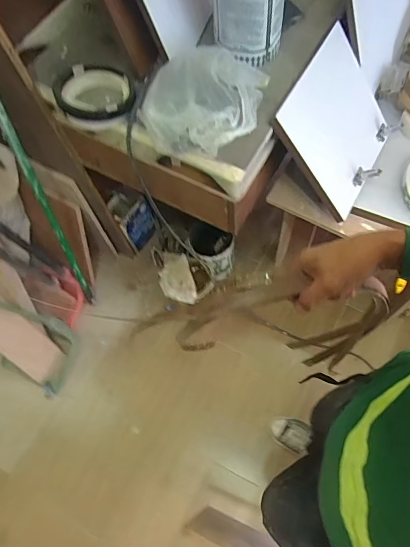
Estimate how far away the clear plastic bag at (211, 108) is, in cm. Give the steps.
Endpoints: (141, 103), (260, 103)
Actual size ≈ 25.4 cm
Size in pixels = 260 − 141 = 119 px
Focal length ≈ 380 px
Depth = focal length × actual size / size in pixels = 380 × 25.4 / 119 = 81.1 cm
